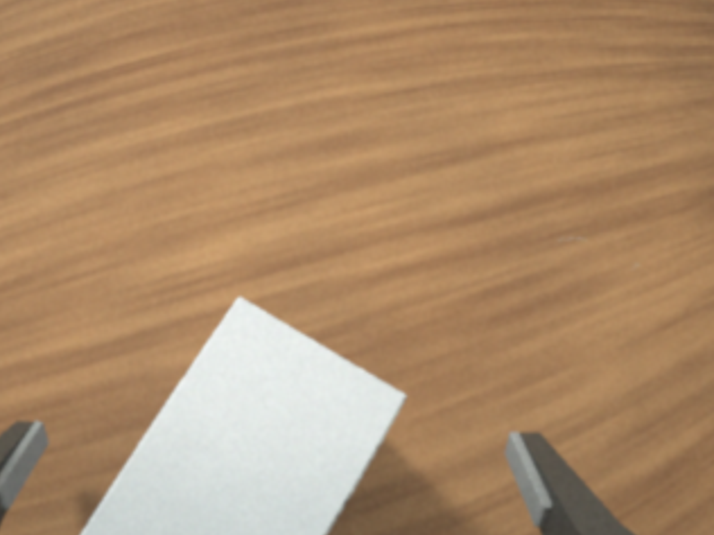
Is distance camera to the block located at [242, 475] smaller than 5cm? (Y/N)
N

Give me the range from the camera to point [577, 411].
14cm

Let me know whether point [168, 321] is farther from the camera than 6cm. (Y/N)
Y

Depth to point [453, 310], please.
15cm

